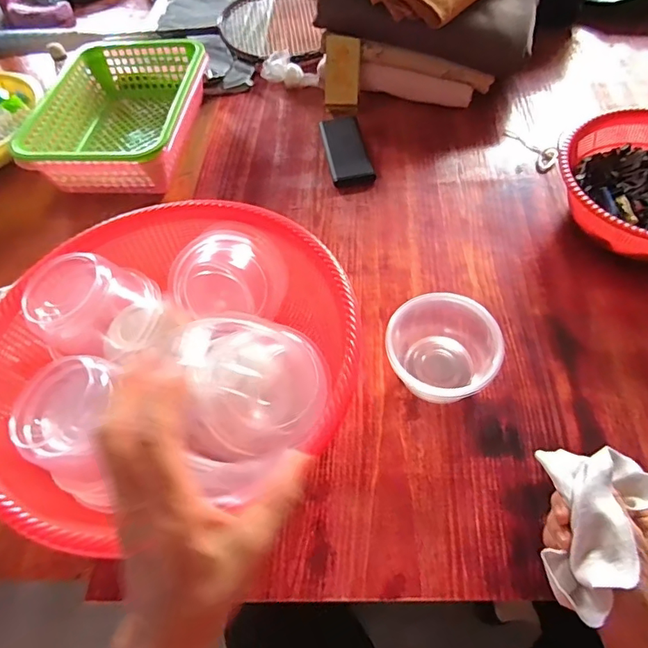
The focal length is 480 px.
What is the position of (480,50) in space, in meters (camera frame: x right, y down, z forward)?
(0.238, -0.413, 0.698)

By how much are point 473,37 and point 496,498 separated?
0.64m

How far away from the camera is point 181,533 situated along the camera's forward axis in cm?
23.6

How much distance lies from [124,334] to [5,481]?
6.31 inches

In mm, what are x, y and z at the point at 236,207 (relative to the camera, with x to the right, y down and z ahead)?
(-94, -130, 536)

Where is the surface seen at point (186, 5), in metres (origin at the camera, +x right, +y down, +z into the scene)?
(-0.277, -0.653, 0.985)

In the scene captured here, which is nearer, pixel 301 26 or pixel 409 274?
pixel 409 274

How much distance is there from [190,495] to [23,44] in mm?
994

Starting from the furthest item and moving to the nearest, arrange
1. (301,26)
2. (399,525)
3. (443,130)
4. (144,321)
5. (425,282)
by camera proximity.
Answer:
1. (301,26)
2. (443,130)
3. (425,282)
4. (144,321)
5. (399,525)

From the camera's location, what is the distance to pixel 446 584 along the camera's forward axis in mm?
428

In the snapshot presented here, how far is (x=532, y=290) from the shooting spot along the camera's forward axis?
1.898 ft

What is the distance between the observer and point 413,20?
2.266 ft

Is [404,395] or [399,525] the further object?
[404,395]

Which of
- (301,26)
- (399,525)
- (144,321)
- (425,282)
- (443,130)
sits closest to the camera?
(399,525)

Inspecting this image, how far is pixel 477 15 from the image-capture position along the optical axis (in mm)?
683

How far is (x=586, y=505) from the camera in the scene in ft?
1.12

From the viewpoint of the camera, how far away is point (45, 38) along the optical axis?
887 millimetres

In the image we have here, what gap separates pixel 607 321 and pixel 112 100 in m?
0.85

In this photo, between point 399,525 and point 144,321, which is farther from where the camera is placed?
point 144,321

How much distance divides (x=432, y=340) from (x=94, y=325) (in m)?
0.36

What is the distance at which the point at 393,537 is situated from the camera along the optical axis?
1.482ft

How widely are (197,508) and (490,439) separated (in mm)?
339

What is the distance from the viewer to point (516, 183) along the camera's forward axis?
2.181ft
